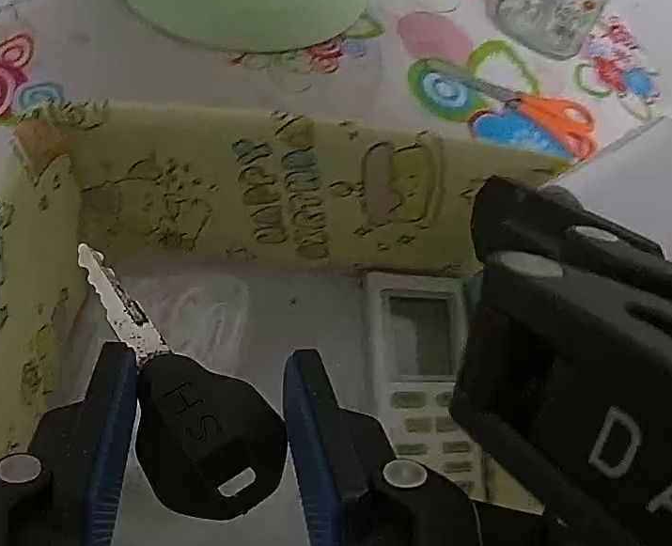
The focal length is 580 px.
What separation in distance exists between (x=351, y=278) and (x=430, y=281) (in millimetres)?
35

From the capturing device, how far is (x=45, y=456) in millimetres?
75

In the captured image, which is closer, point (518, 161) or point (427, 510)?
point (427, 510)

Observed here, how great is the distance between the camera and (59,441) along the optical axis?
0.260 ft

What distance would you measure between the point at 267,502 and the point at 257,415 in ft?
0.369

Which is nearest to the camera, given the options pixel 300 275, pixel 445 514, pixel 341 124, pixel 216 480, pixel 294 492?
pixel 445 514

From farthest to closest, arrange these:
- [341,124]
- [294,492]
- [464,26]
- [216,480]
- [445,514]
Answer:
[464,26]
[294,492]
[341,124]
[216,480]
[445,514]

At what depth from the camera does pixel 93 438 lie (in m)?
0.080

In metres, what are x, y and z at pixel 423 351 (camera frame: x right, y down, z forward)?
(0.036, 0.032, 0.232)

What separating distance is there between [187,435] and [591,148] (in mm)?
338

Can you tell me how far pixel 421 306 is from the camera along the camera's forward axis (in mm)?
242

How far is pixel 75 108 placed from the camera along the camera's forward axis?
6.40 inches

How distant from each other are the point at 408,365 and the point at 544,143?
196mm

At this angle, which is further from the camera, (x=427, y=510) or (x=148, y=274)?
(x=148, y=274)

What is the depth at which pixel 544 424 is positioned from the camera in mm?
59

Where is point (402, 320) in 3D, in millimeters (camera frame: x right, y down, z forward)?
(28, 20, 237)

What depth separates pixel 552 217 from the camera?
9.9 centimetres

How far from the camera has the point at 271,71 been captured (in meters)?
0.323

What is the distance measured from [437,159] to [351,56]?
0.177 m

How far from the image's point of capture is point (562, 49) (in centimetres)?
38.3

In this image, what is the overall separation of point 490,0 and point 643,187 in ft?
1.118

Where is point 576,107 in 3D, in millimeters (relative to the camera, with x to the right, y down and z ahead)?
(175, -109, 373)

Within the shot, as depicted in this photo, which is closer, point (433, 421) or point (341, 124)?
point (341, 124)
